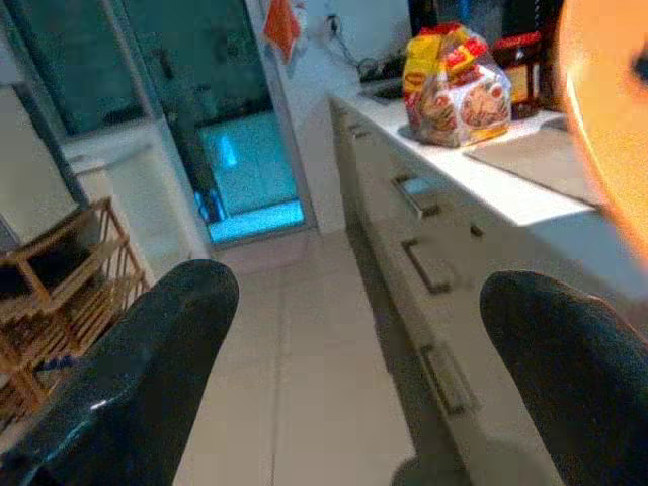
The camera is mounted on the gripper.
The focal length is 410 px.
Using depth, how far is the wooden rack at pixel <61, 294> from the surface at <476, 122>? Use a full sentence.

The wooden rack at pixel <61, 294> and the surface at <476, 122> sit about 123.1 cm from each other.

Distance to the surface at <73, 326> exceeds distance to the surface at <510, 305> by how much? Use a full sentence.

Relative to the camera, the surface at <73, 326> is deeper than the surface at <510, 305> by 124.8 cm.

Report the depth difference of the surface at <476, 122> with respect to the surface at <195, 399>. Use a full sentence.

Seen from the camera, the surface at <476, 122> lies further off than the surface at <195, 399> by about 46.5 cm.

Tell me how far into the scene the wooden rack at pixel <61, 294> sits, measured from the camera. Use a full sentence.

From the viewpoint of this photo, the wooden rack at pixel <61, 294> is 121.3 cm away.

